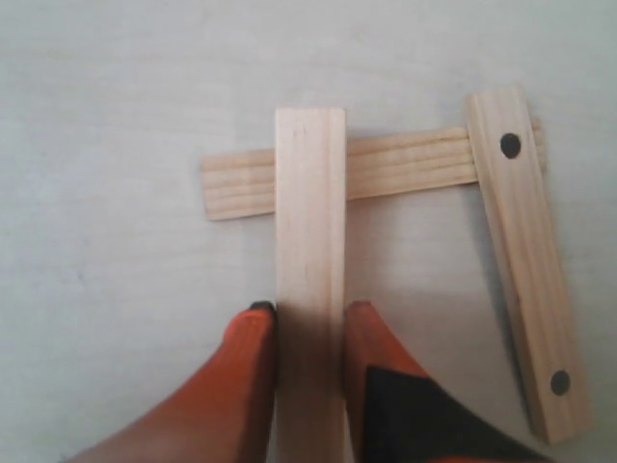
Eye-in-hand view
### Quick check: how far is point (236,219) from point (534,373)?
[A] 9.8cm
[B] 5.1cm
[A]

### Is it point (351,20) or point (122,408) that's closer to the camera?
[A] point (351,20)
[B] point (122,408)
[B]

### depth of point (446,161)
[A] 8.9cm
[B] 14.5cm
[B]

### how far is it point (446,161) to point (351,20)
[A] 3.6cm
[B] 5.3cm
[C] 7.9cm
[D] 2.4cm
[B]

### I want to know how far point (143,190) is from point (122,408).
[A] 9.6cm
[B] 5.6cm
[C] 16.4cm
[B]

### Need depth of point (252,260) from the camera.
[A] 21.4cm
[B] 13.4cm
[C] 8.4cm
[B]

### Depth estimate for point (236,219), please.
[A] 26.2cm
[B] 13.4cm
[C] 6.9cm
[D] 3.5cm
[B]

